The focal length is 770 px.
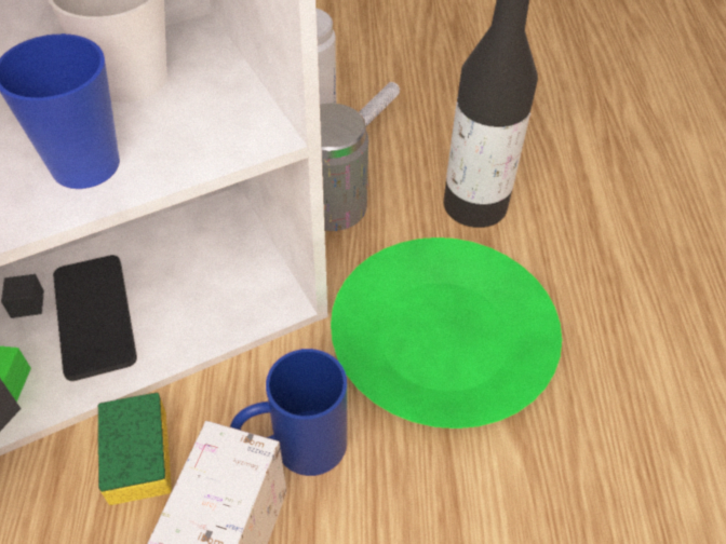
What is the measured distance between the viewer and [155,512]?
0.673 m

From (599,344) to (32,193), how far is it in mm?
548

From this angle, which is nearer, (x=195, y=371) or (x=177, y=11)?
(x=177, y=11)

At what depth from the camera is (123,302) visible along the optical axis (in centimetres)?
78.8

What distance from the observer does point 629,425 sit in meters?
0.731

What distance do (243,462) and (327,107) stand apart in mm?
396

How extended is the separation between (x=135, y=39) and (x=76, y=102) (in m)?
0.106

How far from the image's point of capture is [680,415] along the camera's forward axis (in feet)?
2.425

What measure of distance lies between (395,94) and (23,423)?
594 millimetres

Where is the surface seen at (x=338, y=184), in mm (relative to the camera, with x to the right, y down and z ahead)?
(-26, -93, 814)

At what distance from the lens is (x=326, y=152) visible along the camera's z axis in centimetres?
78.3

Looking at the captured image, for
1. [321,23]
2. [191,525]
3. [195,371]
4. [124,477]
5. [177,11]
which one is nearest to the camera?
[191,525]

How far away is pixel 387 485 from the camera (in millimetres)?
691

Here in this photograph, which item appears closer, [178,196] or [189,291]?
[178,196]

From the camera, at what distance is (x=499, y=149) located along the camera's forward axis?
0.792 meters

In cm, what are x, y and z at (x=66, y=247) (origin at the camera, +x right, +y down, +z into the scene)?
(-32.5, -2.7, 84.4)

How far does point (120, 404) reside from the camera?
0.697 m
